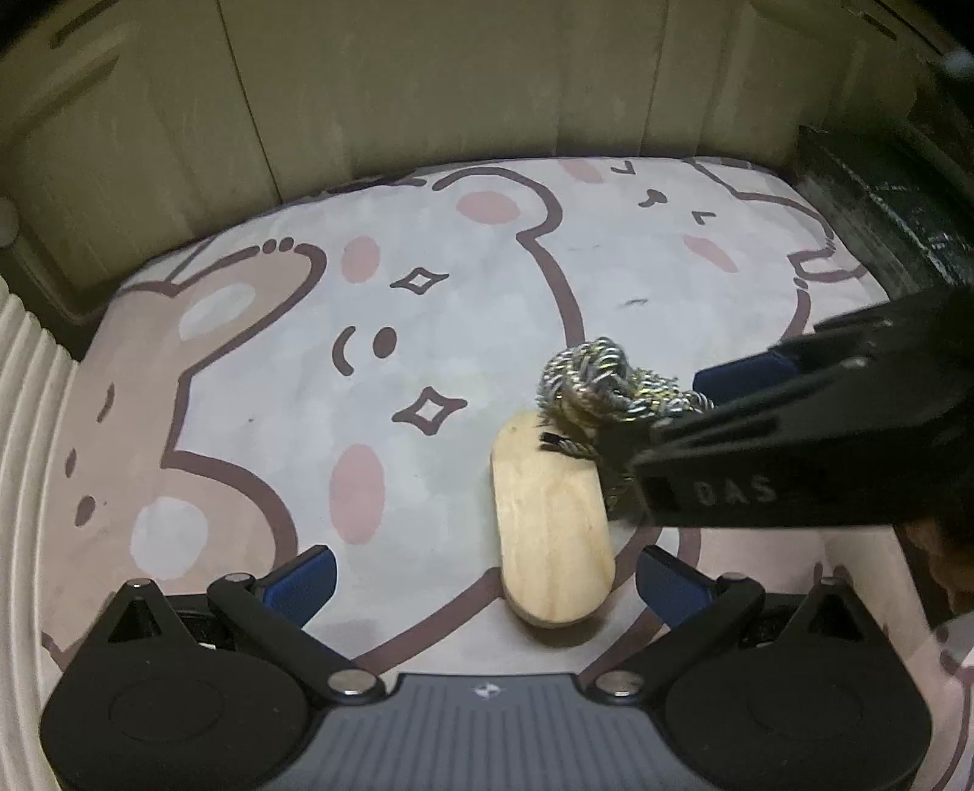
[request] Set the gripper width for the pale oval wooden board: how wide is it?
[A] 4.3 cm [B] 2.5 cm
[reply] [A]
